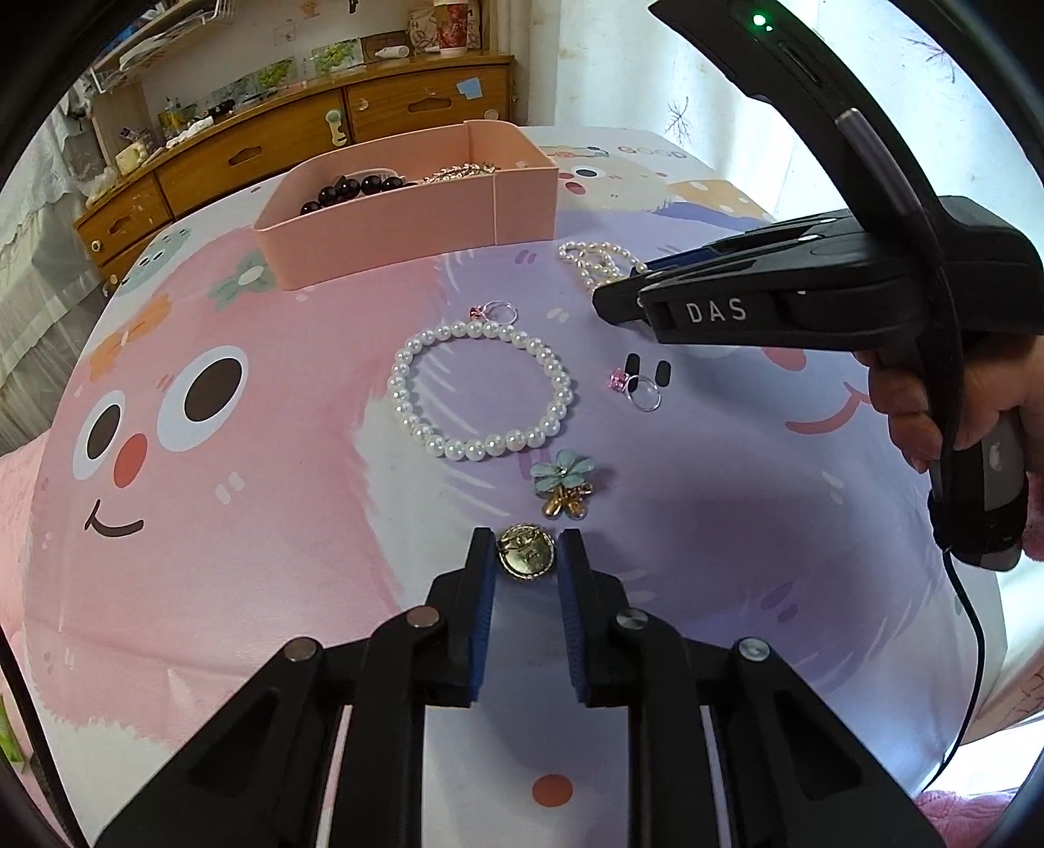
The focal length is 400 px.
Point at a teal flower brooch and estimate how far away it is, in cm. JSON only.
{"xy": [564, 483], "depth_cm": 13.7}
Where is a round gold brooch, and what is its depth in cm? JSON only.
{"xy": [525, 554], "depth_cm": 12.8}
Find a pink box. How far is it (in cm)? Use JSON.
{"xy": [417, 221], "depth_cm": 19.2}
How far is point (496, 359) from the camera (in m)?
0.171
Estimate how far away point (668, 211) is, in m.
0.254
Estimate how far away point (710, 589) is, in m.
0.122
